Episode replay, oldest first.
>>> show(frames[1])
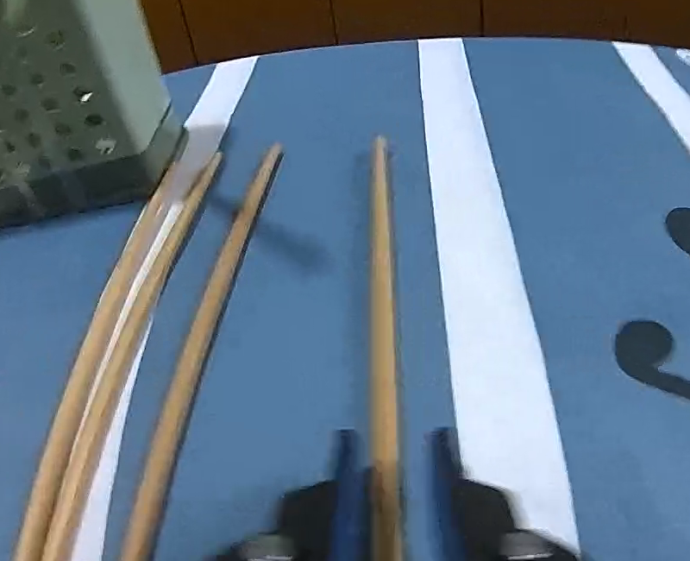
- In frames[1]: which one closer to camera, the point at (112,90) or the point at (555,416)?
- the point at (555,416)
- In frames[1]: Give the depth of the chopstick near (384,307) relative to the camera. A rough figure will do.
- 17cm
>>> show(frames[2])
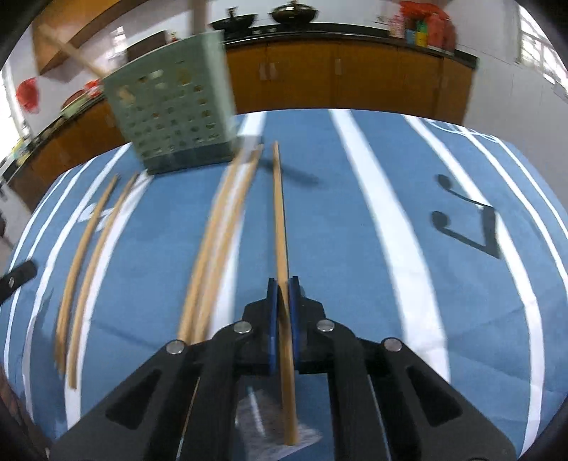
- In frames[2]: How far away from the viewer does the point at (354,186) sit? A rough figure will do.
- 19cm
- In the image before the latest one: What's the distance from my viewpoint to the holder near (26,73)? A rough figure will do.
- 19cm
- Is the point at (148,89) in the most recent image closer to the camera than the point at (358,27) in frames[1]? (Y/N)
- Y
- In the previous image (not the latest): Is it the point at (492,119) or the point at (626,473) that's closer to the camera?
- the point at (626,473)
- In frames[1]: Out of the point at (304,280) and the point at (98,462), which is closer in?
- the point at (98,462)
